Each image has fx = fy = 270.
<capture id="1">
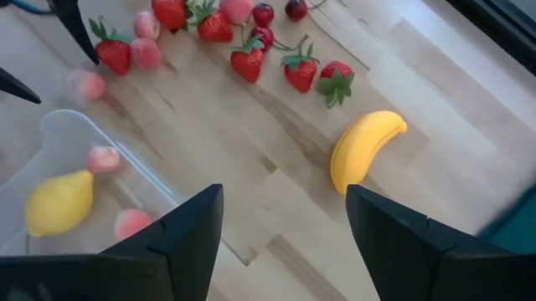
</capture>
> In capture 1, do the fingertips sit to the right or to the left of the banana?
Left.
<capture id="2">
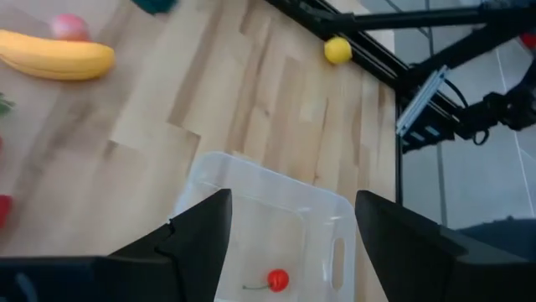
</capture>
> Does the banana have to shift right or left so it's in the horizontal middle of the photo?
Right.
